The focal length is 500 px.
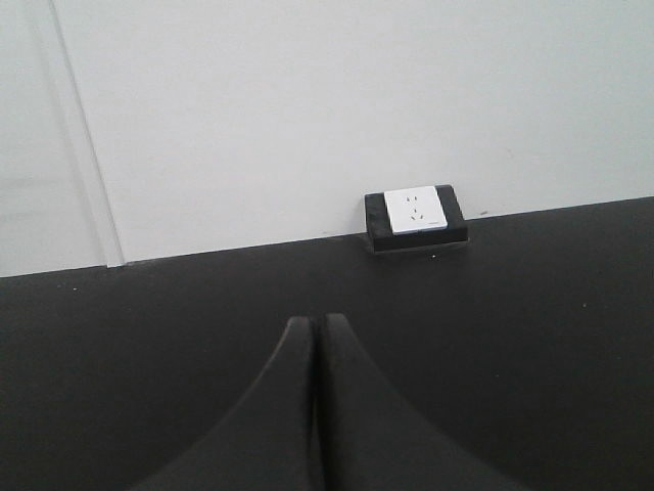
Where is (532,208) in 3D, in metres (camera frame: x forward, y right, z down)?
(0.872, 0.374, -0.024)

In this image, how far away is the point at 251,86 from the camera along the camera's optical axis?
781 millimetres

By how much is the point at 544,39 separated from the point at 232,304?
61.0cm

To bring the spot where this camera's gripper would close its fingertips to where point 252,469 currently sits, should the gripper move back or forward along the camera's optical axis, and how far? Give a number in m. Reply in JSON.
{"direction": "back", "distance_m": 0.060}

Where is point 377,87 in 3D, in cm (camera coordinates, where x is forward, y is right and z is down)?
(79.0, 9.7, -21.1)

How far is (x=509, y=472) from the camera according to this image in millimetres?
379

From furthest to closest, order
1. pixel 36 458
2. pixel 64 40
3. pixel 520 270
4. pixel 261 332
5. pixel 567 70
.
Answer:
1. pixel 567 70
2. pixel 64 40
3. pixel 520 270
4. pixel 261 332
5. pixel 36 458

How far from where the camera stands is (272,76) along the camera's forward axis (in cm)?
77.7

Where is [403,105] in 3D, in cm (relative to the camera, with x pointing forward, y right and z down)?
(80.2, 13.9, -18.5)

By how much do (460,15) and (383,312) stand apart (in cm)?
46.0

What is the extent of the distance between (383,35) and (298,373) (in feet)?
2.453

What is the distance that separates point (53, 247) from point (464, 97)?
71.9 cm

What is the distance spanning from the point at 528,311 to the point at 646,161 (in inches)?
18.17

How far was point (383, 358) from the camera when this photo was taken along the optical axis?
1.741ft

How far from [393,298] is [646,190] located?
53.9 cm

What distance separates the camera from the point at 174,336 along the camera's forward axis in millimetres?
624

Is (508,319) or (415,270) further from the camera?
(415,270)

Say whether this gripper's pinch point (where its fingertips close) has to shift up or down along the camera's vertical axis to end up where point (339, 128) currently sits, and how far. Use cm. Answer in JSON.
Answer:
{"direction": "up", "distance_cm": 18.1}

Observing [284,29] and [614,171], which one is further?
[614,171]

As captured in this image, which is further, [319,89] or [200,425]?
[319,89]

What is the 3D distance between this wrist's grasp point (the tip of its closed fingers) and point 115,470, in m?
0.394

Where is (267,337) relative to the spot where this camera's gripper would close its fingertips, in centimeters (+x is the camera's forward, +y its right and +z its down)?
(47.5, -5.8, 10.6)

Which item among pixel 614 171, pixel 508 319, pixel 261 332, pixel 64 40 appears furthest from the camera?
pixel 614 171

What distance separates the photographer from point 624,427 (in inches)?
15.96

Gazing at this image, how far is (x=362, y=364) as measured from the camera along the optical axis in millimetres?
93

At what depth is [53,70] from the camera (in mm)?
758

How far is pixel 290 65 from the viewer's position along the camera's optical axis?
772mm
